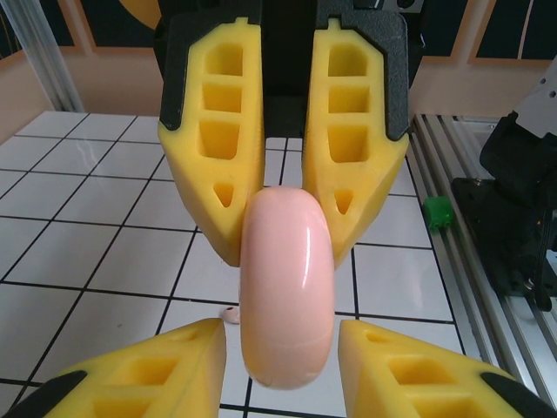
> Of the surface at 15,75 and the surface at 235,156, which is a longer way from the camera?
The surface at 15,75.
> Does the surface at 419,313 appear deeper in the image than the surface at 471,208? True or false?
False.
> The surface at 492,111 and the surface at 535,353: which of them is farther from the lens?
The surface at 492,111.
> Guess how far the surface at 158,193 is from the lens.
50 centimetres.
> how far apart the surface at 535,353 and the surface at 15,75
87 centimetres.
